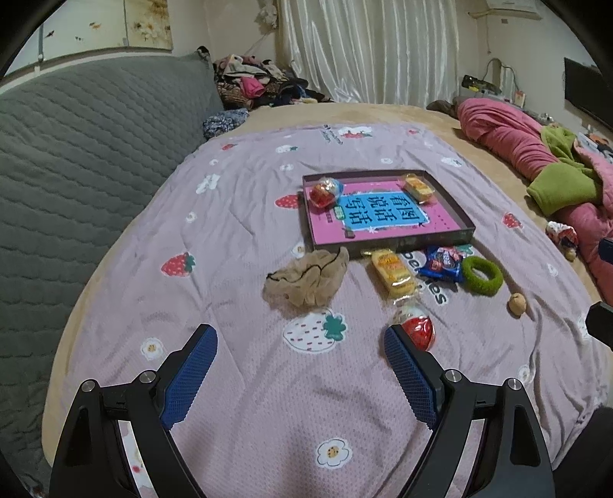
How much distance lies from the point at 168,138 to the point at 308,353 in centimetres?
94.2

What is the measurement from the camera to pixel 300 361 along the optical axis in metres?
0.246

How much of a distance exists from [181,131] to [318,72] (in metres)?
1.812

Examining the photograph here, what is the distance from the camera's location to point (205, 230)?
427 mm

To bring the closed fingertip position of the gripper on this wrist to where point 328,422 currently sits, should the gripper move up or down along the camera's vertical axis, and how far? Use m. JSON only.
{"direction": "down", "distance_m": 0.124}

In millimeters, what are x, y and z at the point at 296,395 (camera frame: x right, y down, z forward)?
(-6, 137, 217)

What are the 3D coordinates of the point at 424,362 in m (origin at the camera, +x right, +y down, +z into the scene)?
(0.048, 0.040, 0.079)

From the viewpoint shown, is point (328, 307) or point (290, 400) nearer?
point (290, 400)

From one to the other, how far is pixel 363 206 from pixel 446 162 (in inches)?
15.27

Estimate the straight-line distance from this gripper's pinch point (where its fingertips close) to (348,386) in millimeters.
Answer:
137

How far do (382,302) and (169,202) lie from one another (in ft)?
1.755

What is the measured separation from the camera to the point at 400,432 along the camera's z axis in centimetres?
17.3

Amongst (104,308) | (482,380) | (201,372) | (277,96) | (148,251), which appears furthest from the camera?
(277,96)

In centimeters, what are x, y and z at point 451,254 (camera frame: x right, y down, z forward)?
(22.8, -1.2, 31.4)

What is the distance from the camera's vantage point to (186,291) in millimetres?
323

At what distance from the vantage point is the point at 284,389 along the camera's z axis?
0.223m

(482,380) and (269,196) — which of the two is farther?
(269,196)

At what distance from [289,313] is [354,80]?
262.0cm

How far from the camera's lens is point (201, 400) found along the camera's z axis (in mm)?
214

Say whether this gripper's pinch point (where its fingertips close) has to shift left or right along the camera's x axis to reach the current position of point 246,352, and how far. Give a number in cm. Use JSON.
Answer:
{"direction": "left", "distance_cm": 6.5}

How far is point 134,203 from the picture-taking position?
1.809 ft

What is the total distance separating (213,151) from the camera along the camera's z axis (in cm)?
73.9

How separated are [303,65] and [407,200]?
233.8 cm

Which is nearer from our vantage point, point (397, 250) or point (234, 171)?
point (397, 250)

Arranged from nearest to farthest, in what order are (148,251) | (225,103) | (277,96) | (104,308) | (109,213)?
(104,308) < (148,251) < (109,213) < (225,103) < (277,96)

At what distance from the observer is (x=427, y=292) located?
0.972 feet

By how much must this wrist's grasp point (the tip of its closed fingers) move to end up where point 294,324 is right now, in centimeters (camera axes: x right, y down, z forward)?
(-1.0, 4.0, 14.9)
